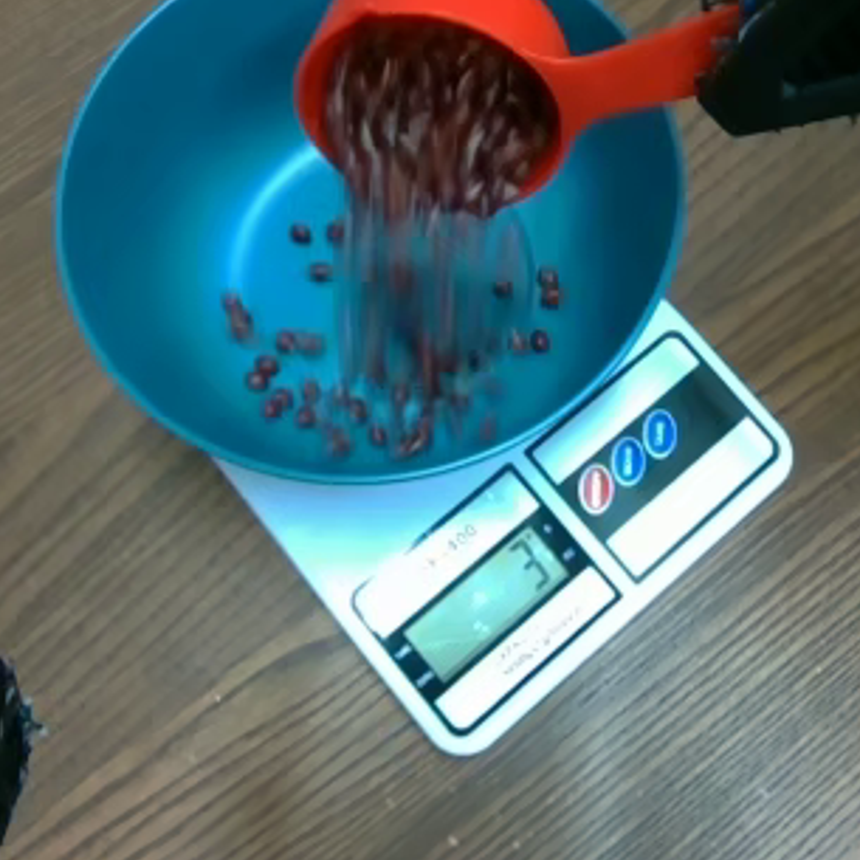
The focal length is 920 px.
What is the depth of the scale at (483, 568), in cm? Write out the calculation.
Real span ≈ 15.2 cm
Opposite edges: (336, 619), (698, 337)
Span in pixels = √((698 − 336)² + (619 − 337)²) = 459 px
Distance from the camera = focal length × real span ÷ span in pixels = 920 × 15.2 ÷ 459 = 30.5 cm
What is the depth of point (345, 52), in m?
0.204
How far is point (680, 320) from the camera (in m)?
0.315
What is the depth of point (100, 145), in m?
0.255
